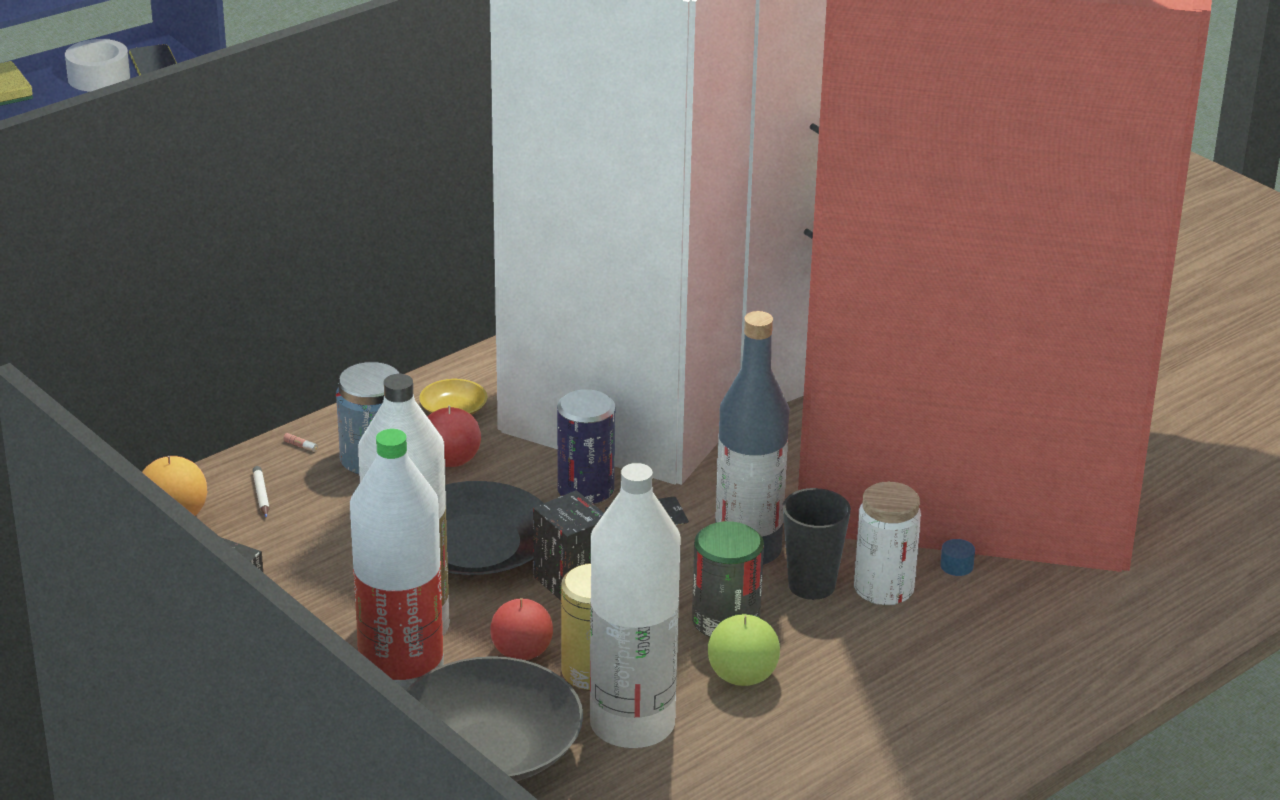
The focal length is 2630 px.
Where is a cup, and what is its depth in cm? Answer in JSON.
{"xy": [814, 540], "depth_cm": 283.4}
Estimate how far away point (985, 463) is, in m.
2.895
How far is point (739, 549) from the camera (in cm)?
277.9
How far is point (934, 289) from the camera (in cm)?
278.9
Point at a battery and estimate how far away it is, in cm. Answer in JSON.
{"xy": [300, 442], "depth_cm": 311.5}
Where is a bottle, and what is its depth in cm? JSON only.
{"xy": [634, 616], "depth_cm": 258.5}
